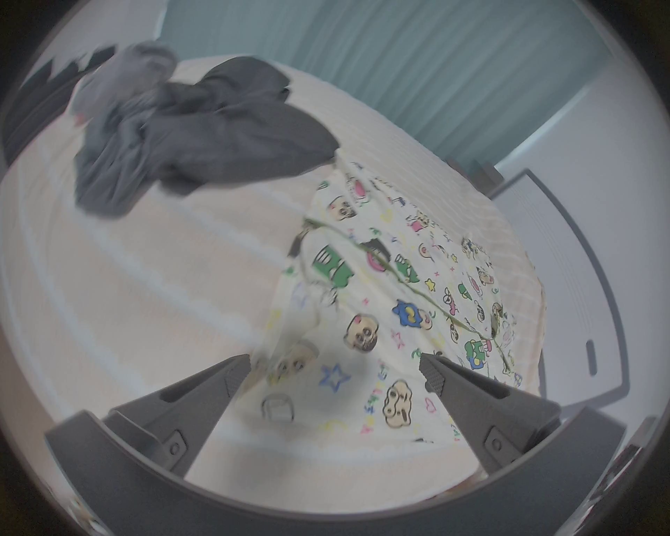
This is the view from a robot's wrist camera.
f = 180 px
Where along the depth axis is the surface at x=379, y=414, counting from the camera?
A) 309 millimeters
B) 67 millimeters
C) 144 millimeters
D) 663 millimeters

C

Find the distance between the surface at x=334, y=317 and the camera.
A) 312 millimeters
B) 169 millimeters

B

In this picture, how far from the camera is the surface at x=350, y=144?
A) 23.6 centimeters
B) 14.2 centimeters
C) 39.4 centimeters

C

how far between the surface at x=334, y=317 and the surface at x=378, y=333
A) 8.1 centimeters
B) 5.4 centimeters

B

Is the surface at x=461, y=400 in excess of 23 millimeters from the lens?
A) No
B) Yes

B

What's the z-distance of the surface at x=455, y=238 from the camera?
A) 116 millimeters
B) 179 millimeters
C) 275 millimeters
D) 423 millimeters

D

